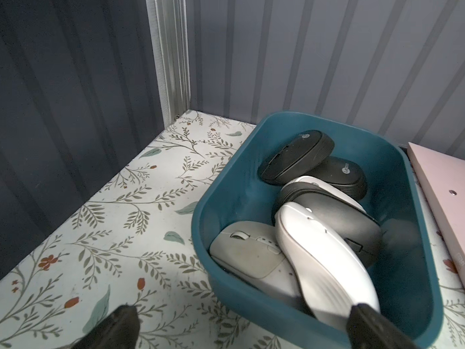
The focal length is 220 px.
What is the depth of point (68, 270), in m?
0.192
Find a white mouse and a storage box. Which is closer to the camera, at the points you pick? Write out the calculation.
White mouse: pixel (325, 259), depth ≈ 14.3 cm
Storage box: pixel (405, 203), depth ≈ 20.4 cm
Depths: 14.3 < 20.4
Closer: white mouse
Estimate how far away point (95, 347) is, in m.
0.070
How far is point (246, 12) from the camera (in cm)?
33.9
